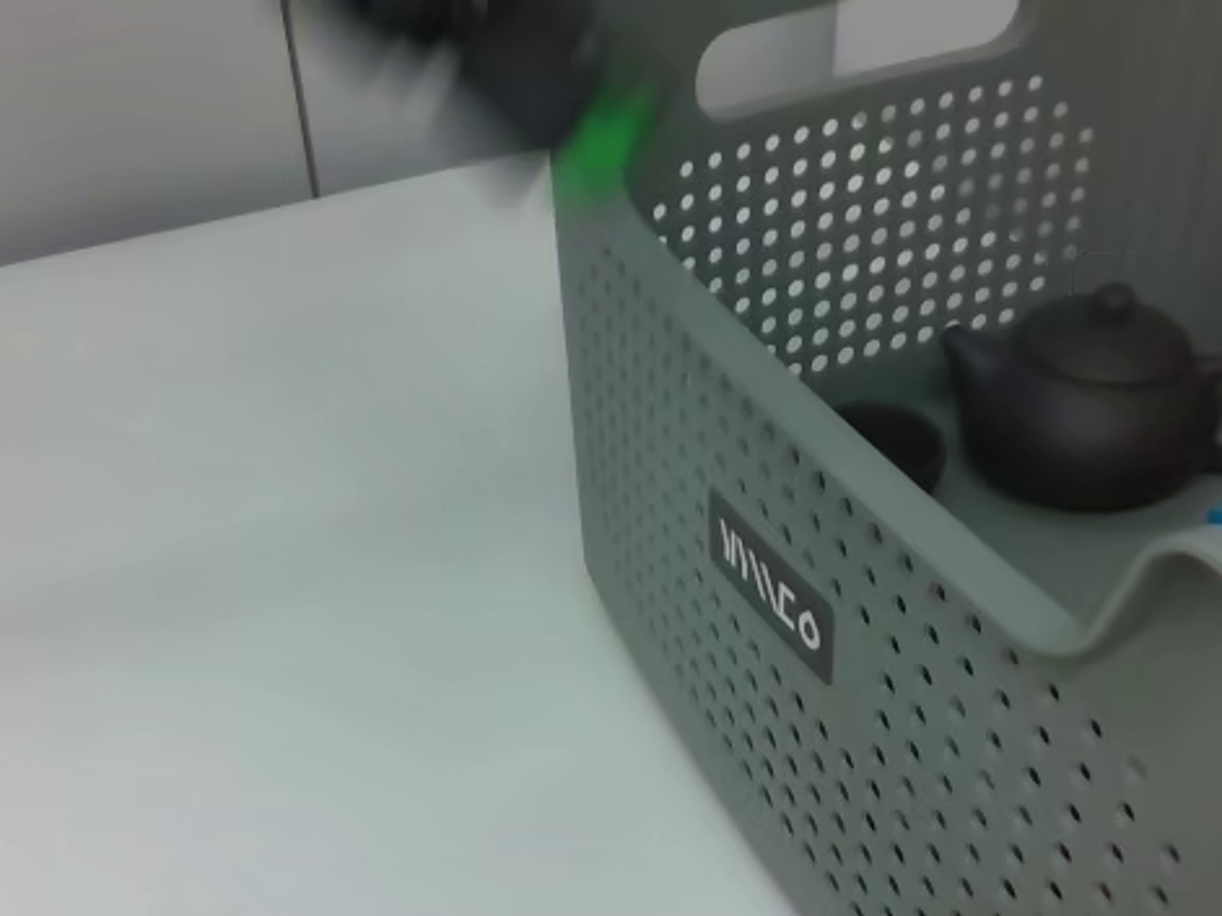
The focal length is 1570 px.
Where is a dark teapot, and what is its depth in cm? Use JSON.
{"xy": [1090, 413], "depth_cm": 50.1}
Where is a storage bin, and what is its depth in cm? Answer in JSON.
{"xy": [1002, 733], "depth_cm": 28.3}
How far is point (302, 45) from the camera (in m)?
0.73
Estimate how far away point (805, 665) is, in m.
0.35
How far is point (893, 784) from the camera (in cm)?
32.8
